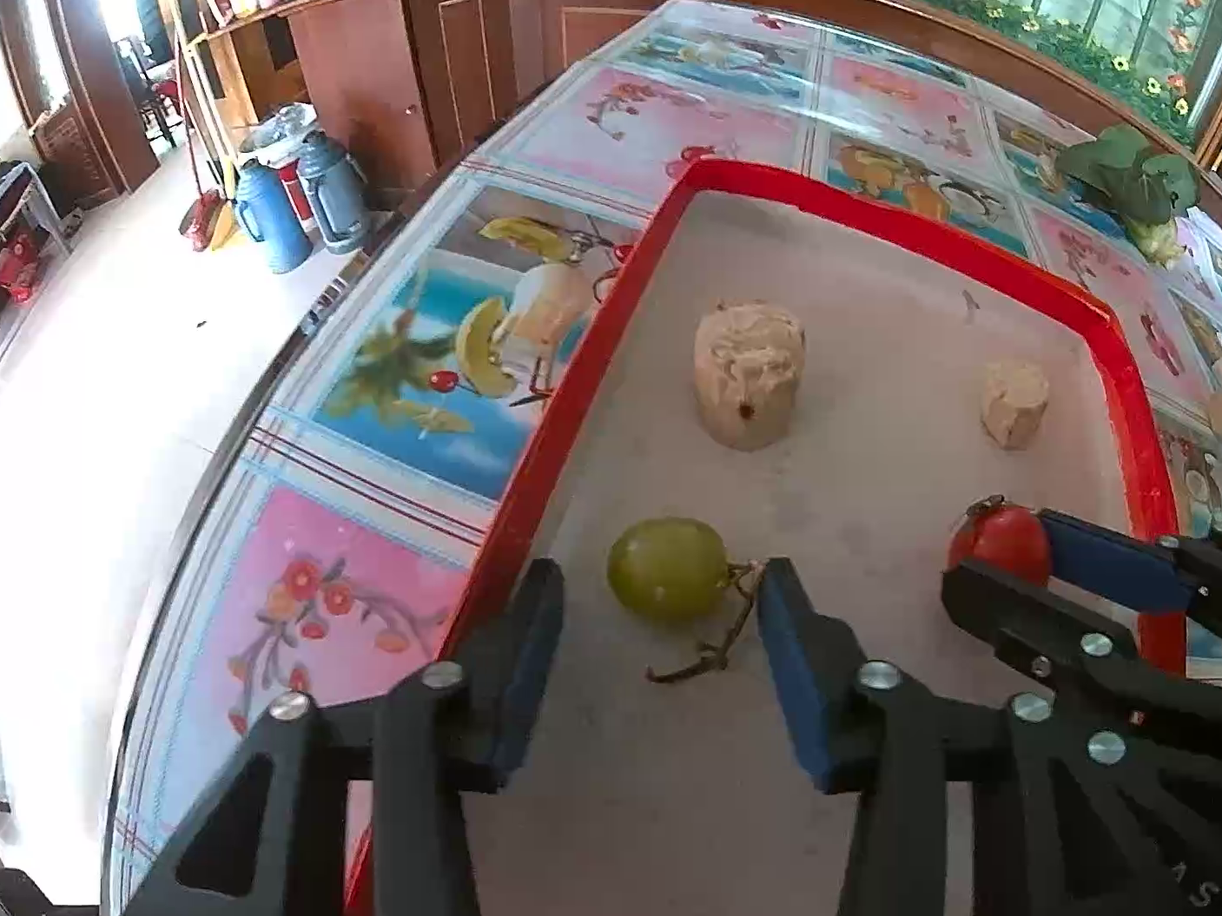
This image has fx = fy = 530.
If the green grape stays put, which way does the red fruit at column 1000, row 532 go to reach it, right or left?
left
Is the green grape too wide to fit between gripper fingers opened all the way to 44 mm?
no
